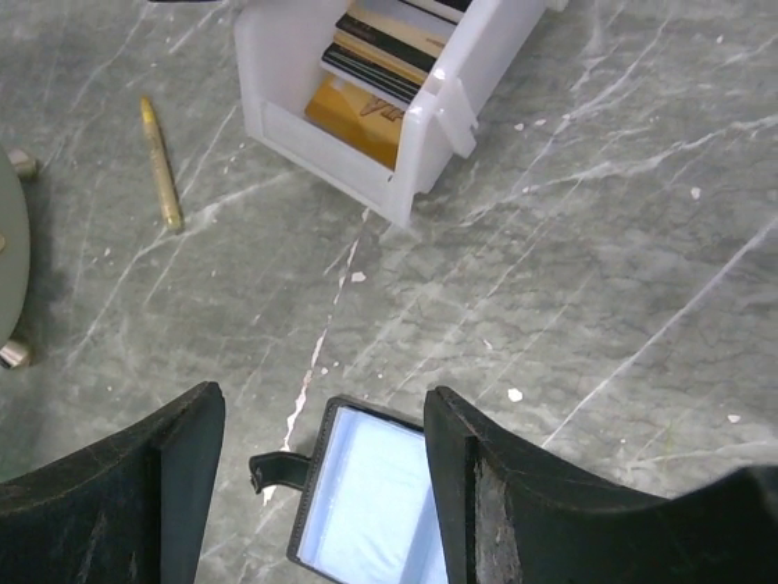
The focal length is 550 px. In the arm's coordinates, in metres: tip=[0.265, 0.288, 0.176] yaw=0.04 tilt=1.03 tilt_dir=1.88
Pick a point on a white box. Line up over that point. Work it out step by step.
White box: at (282, 35)
Going straight down, the gripper lands at: (463, 385)
Offset right in the picture: about -0.081 m
Offset up in the picture: about 0.188 m
Picture right, in the arm's axes = (cos(yaw), sin(yaw)) = (cos(0.04), sin(0.04)) = (0.999, 0.040)
Picture up, in the arm's axes = (-sin(yaw), cos(yaw)) = (-0.040, 0.999)
Move = offset right * picture right + offset up * picture up = -0.081 * (0.999, 0.040) + 0.188 * (-0.040, 0.999) = (-0.088, 0.185) m
New position = tip + move = (0.265, 0.288) + (-0.088, 0.185) = (0.177, 0.473) m
Distance to move = sqrt((-0.088)^2 + 0.185^2) = 0.205 m
Already lined up (within 0.02 m)? 0.205 >= 0.02, so no
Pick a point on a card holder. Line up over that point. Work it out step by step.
Card holder: at (366, 527)
Going straight down, the gripper lands at: (463, 385)
Offset right in the picture: about -0.052 m
Offset up in the picture: about -0.079 m
Picture right, in the arm's axes = (cos(yaw), sin(yaw)) = (cos(0.04), sin(0.04)) = (0.999, 0.040)
Picture up, in the arm's axes = (-sin(yaw), cos(yaw)) = (-0.040, 0.999)
Move = offset right * picture right + offset up * picture up = -0.052 * (0.999, 0.040) + (-0.079) * (-0.040, 0.999) = (-0.049, -0.081) m
New position = tip + move = (0.265, 0.288) + (-0.049, -0.081) = (0.216, 0.207) m
Distance to move = sqrt((-0.049)^2 + (-0.081)^2) = 0.095 m
Already lined up (within 0.02 m)? 0.095 >= 0.02, so no
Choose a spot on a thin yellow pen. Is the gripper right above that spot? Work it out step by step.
Thin yellow pen: at (164, 184)
Going straight down, the gripper lands at: (463, 385)
Offset right in the picture: about -0.203 m
Offset up in the picture: about 0.139 m
Picture right, in the arm's axes = (cos(yaw), sin(yaw)) = (cos(0.04), sin(0.04)) = (0.999, 0.040)
Picture up, in the arm's axes = (-sin(yaw), cos(yaw)) = (-0.040, 0.999)
Move = offset right * picture right + offset up * picture up = -0.203 * (0.999, 0.040) + 0.139 * (-0.040, 0.999) = (-0.208, 0.131) m
New position = tip + move = (0.265, 0.288) + (-0.208, 0.131) = (0.057, 0.419) m
Distance to move = sqrt((-0.208)^2 + 0.131^2) = 0.246 m
Lined up (within 0.02 m)? 0.246 >= 0.02, so no
